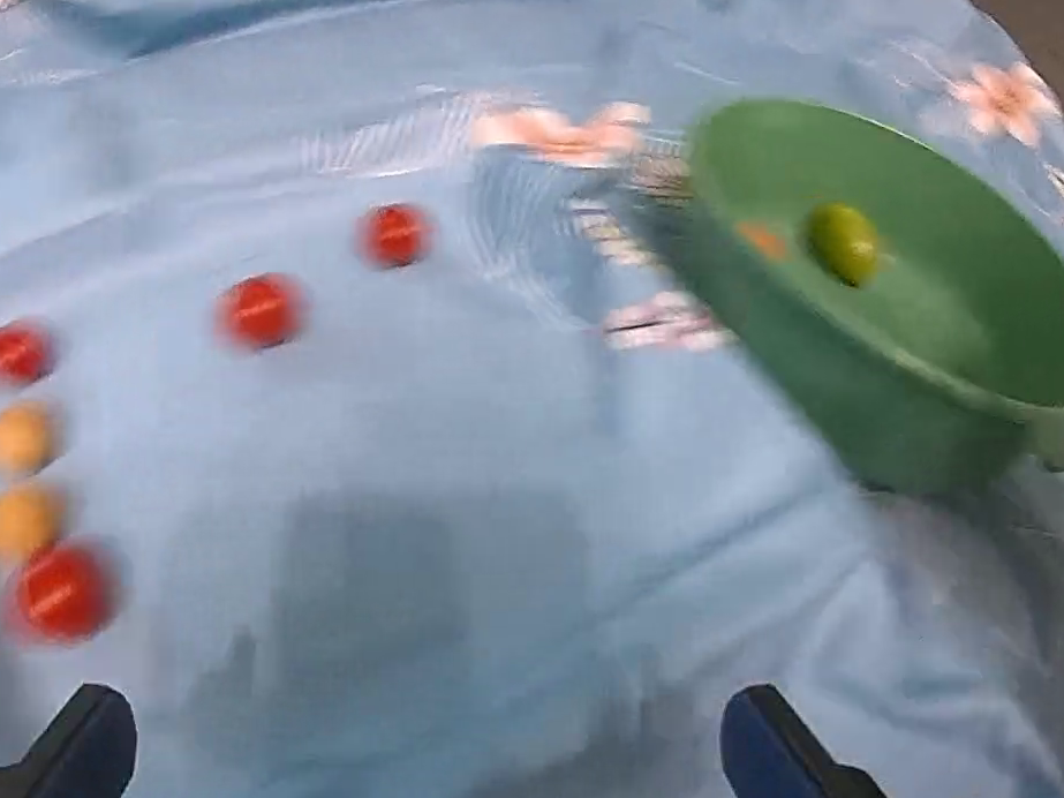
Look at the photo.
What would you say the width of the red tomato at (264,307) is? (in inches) 1.2 in
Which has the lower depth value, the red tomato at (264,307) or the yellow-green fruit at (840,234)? the red tomato
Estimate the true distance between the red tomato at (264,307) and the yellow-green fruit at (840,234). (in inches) 10.9 in
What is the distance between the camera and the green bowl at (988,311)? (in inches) 10.7 in
